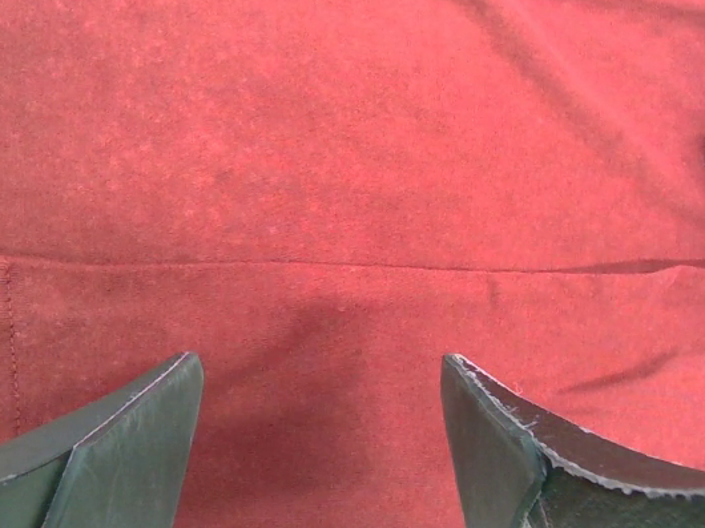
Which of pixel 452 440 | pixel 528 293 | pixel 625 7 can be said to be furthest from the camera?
pixel 625 7

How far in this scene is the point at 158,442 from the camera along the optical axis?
0.110 m

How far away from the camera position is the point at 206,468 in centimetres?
16.7

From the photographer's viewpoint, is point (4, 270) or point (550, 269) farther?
point (550, 269)

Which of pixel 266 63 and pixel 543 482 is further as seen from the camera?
pixel 266 63

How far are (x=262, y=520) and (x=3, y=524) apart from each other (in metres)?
0.126

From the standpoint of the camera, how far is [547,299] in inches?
8.90

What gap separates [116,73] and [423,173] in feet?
0.384

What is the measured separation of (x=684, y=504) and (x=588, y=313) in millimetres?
206

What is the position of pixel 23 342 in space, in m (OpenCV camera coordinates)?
(-0.099, 0.024, 0.153)

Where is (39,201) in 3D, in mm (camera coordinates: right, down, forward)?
(-97, -19, 159)

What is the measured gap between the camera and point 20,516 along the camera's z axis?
63 mm

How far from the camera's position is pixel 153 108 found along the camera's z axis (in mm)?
175

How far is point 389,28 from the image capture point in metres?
0.213

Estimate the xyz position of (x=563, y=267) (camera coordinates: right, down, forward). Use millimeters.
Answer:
(95, 2, 233)

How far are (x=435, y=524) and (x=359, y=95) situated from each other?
6.66 inches

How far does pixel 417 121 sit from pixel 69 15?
0.128m

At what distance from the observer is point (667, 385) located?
0.812 feet

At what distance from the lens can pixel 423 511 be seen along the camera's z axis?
0.194 metres

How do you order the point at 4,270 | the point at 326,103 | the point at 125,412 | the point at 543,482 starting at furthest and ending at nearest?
the point at 326,103 > the point at 4,270 > the point at 125,412 > the point at 543,482

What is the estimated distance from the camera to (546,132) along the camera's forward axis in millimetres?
238

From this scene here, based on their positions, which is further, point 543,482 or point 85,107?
point 85,107

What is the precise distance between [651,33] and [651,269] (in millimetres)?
124
